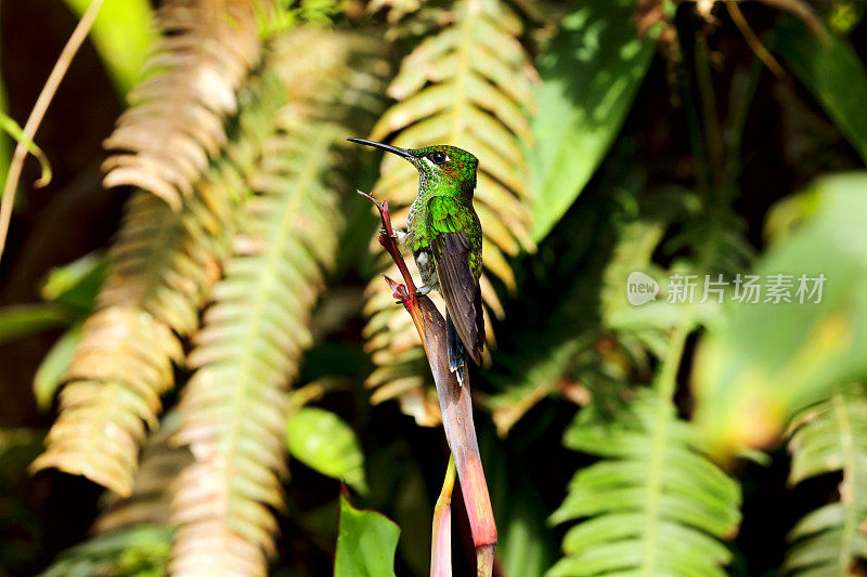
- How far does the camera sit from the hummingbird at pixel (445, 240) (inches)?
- Its depth is about 17.2 in.
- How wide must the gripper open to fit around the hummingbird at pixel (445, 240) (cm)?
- Best guess: 2.9 cm.
